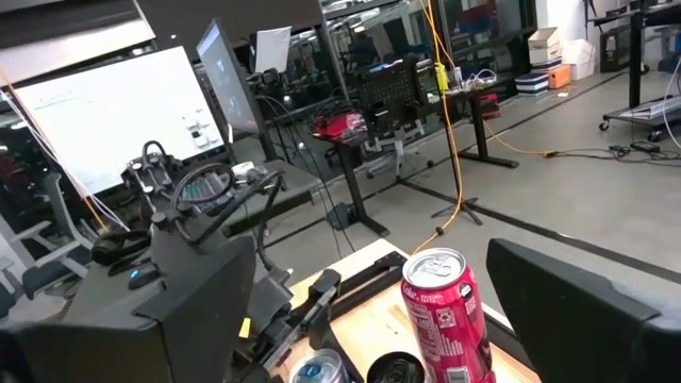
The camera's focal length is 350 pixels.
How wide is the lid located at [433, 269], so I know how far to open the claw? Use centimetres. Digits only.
5.2
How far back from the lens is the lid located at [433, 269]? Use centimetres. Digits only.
29.5
